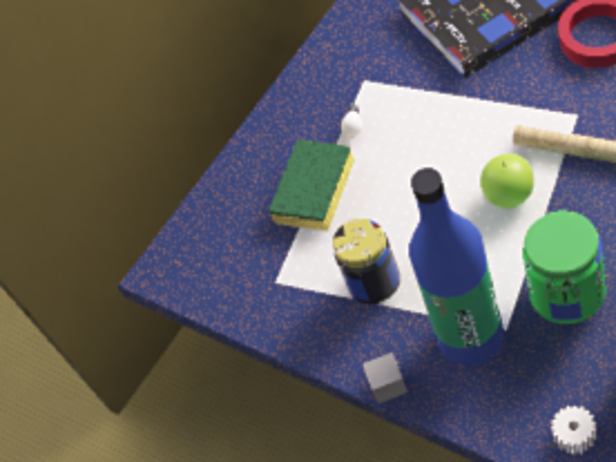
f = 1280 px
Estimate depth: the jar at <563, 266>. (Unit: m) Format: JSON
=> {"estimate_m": 1.3}
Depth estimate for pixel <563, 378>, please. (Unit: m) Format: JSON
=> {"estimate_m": 1.4}
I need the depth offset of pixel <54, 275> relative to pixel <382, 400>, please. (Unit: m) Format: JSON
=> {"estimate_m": 0.5}
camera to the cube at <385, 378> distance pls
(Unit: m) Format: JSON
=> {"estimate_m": 1.4}
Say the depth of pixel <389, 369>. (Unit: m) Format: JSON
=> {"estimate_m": 1.4}
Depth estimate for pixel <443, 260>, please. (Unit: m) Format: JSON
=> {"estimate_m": 1.2}
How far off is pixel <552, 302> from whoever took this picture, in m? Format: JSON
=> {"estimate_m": 1.4}
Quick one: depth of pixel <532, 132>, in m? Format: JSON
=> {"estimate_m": 1.5}
